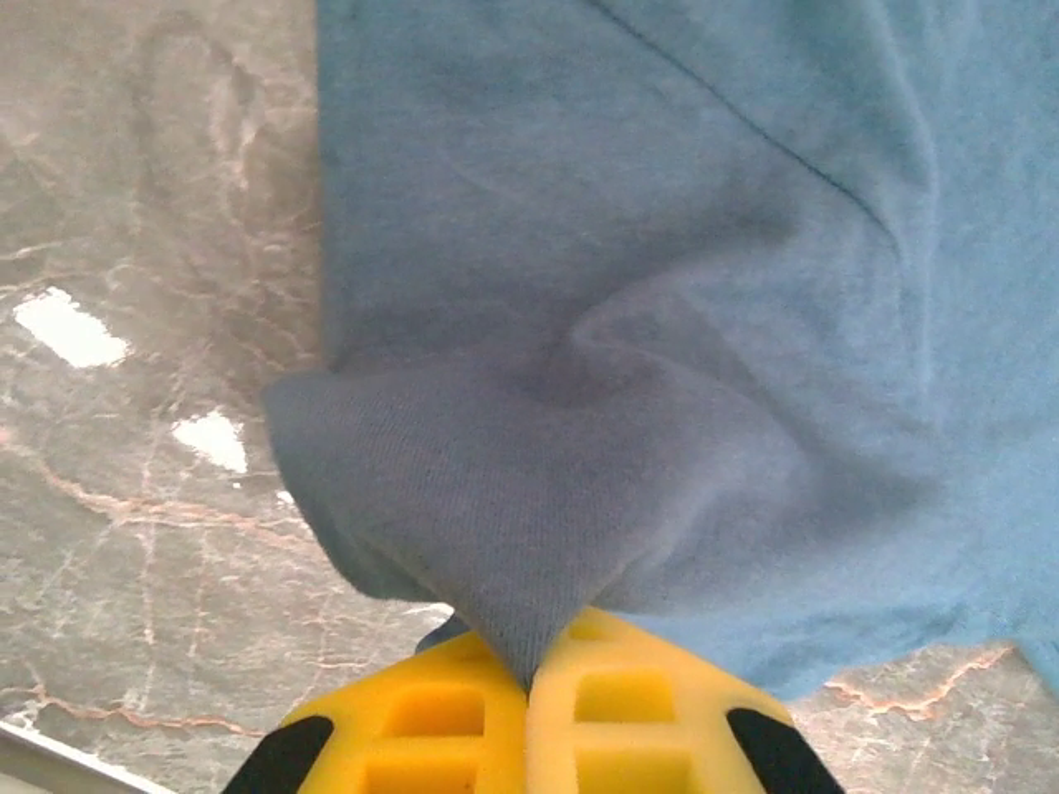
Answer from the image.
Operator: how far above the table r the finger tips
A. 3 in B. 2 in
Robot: B
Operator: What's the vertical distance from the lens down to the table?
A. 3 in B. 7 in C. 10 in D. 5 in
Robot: D
